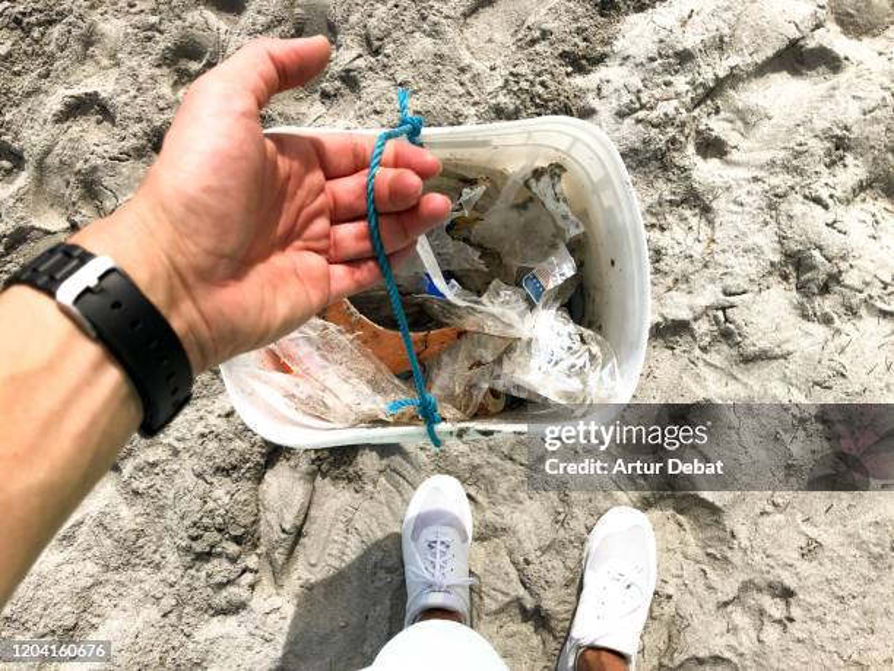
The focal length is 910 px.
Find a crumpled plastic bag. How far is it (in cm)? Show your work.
Pixel: (323, 379)
Opposite edges: (227, 364), (457, 414)
Apparent size = √((457 − 227)² + (414 − 364)²) = 235 px
True size ≈ 21.1 cm
Depth = focal length × true size / apparent size = 910 × 21.1 / 235 = 81.7 cm
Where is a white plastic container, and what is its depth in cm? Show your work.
Pixel: (601, 269)
Opposite edges: (297, 448), (627, 173)
Apparent size = √((627 − 297)² + (448 − 173)²) = 430 px
True size ≈ 36.8 cm
Depth = focal length × true size / apparent size = 910 × 36.8 / 430 = 77.9 cm
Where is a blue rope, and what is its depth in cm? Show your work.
Pixel: (387, 274)
Opposite edges: (399, 89), (437, 446)
Apparent size = √((437 − 399)² + (446 − 89)²) = 359 px
True size ≈ 28.9 cm
Depth = focal length × true size / apparent size = 910 × 28.9 / 359 = 73.3 cm
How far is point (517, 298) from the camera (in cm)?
84.3
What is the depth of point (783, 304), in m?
0.885
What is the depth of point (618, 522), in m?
0.889
